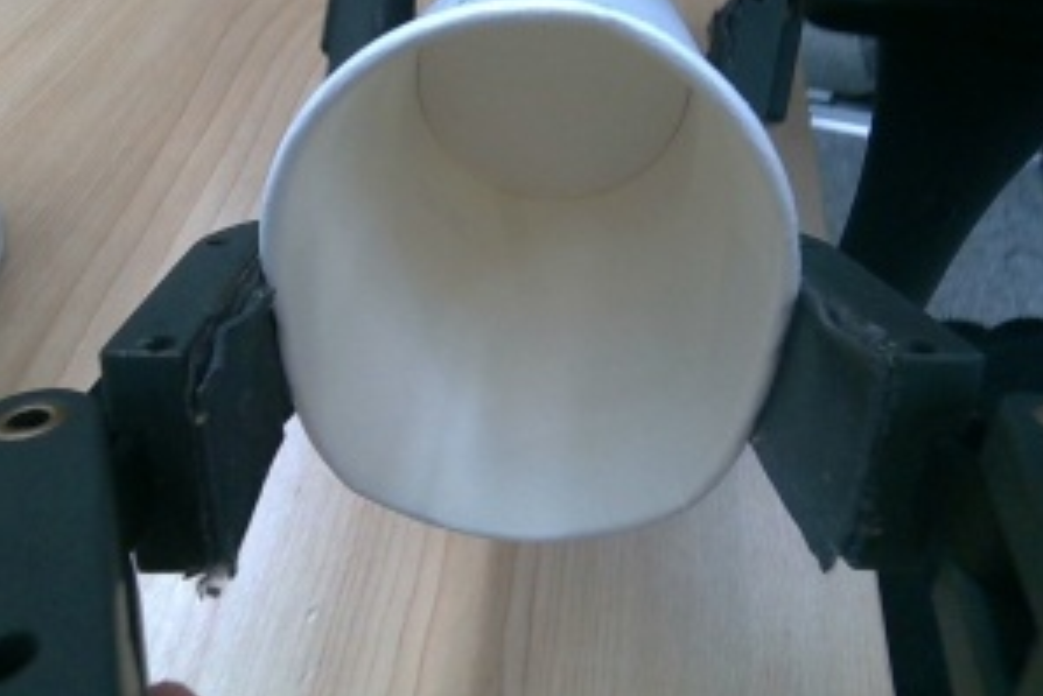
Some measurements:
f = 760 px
Measured across, the paper cup at (533, 229) comes to 6.3 cm.
From the viewpoint of this photo, the paper cup at (533, 229) is 14.4 cm away.
